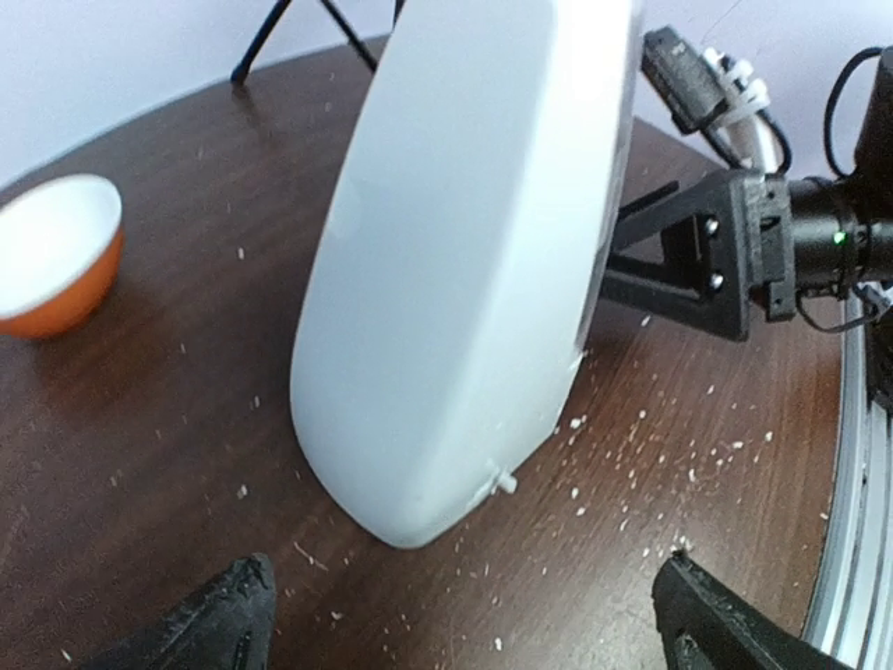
Find the gripper displacement, left-right and up-down in the camera view, that aligns it with the small white-and-orange bowl @ (60, 229).

10 inches left and 3 inches up.

What forward distance along the gripper's axis separates the fingertips from the small white-and-orange bowl @ (60, 229)?

7 inches.

